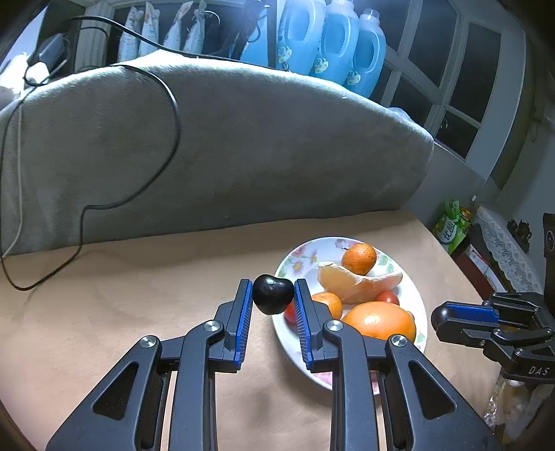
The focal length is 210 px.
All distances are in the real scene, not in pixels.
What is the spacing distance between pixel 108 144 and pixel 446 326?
30.4cm

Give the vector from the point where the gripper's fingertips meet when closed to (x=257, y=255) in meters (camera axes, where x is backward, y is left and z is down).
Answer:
(-0.115, 0.018, -0.006)

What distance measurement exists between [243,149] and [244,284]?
0.14 m

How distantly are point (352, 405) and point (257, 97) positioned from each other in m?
0.21

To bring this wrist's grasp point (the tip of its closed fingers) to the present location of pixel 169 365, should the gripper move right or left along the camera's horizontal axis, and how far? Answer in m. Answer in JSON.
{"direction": "left", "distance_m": 0.040}

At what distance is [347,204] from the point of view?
1.086 ft

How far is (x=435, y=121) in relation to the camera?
4.183 ft

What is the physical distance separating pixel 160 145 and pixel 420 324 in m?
0.32

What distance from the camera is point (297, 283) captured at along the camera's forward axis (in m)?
0.12

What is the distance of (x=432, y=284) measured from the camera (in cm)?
26.4

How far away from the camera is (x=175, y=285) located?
0.629 ft

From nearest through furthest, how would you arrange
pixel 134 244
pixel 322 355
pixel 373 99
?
pixel 322 355 < pixel 134 244 < pixel 373 99

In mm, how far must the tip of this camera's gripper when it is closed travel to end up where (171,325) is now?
107

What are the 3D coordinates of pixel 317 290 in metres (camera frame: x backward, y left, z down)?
(-0.218, -0.047, 0.063)

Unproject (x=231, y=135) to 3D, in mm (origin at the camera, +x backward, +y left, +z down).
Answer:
(-185, 40, -90)

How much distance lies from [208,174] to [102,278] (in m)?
0.16

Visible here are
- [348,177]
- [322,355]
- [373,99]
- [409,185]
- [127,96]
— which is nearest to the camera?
[322,355]

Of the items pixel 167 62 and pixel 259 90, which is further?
pixel 259 90

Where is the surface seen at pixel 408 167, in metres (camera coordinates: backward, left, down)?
(-0.311, -0.239, -0.113)

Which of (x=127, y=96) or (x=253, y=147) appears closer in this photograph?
(x=127, y=96)

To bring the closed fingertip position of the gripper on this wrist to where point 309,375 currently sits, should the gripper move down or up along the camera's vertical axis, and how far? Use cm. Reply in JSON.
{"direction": "down", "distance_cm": 7.3}

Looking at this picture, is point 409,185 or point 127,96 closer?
point 127,96

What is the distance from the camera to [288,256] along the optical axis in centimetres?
21.3

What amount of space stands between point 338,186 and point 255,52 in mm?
270

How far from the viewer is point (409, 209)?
44.8 cm

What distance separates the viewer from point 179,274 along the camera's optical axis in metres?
0.20

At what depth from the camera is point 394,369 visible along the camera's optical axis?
0.170 ft
